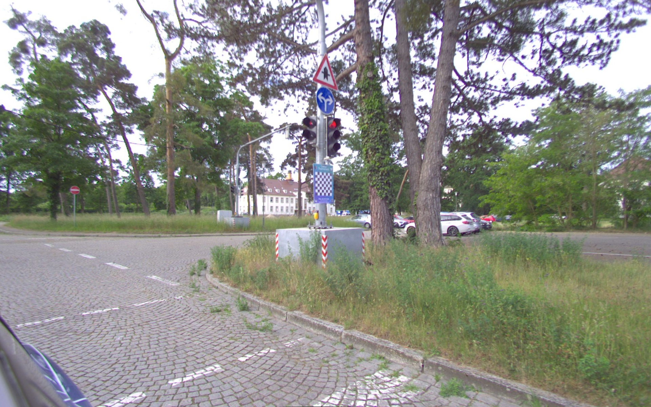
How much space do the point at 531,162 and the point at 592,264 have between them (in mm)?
20050

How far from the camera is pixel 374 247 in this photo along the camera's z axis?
890 cm

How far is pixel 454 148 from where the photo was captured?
45.9 feet

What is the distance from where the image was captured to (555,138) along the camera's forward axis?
26.1 meters

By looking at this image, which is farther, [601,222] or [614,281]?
[601,222]

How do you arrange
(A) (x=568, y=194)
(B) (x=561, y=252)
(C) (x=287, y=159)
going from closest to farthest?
(B) (x=561, y=252) < (A) (x=568, y=194) < (C) (x=287, y=159)

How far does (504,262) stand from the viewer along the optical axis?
7.30m

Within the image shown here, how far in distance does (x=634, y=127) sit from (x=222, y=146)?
3583 cm

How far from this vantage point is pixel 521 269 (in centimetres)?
652

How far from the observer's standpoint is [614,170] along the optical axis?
22.9 m

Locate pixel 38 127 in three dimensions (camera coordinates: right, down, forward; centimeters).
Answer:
(-2183, -561, 2615)

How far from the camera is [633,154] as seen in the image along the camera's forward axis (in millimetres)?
22348

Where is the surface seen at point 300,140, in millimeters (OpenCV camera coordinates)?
(-2368, -7213, 40569)

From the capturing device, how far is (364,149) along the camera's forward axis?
10075 millimetres

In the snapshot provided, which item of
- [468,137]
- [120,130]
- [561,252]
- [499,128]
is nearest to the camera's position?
[561,252]

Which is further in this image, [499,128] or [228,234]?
[228,234]

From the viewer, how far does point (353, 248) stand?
7139 mm

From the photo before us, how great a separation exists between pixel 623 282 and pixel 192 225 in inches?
963

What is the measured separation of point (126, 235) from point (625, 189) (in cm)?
3401

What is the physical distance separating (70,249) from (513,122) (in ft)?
62.7

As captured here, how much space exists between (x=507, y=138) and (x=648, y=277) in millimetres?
9349

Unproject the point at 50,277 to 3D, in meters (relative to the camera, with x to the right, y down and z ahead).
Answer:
(-6.21, 1.68, 7.77)

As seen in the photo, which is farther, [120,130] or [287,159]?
[287,159]
